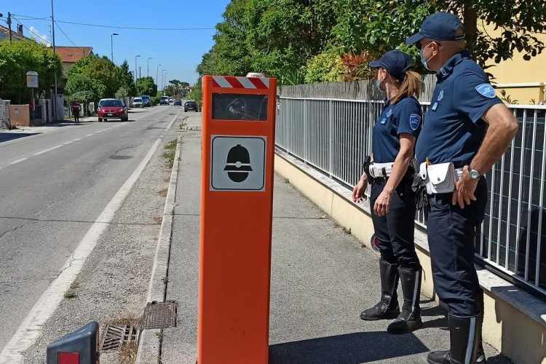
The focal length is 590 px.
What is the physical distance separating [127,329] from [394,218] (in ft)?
7.14

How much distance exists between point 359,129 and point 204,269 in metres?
4.30

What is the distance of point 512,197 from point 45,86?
43.8 m

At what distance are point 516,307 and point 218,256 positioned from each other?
1.86 metres

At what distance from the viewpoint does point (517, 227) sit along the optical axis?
3.94m

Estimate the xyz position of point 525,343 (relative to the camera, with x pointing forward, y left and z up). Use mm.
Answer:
(3562, -1530, -983)

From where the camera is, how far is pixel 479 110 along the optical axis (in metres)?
2.99

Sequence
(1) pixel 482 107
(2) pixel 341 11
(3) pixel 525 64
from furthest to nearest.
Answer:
(3) pixel 525 64, (2) pixel 341 11, (1) pixel 482 107

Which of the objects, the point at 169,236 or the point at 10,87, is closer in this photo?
the point at 169,236

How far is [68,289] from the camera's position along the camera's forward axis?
545 centimetres

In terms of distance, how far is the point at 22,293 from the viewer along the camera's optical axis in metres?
5.35

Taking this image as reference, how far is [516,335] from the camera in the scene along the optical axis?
12.0ft

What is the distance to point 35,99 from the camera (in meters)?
40.0

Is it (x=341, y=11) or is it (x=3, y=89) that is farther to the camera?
(x=3, y=89)

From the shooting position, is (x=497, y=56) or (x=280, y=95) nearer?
(x=497, y=56)

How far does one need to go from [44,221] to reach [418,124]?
20.3ft

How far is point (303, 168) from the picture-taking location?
1029 centimetres

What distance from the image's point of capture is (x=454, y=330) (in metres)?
3.38

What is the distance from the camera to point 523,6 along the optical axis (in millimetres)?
6160

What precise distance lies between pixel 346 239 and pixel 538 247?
3539 mm

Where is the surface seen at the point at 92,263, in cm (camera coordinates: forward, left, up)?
(634, 195, -88)

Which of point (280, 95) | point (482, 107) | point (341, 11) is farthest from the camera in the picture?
point (280, 95)

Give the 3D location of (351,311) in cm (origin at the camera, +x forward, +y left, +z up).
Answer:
(472, -63, -104)
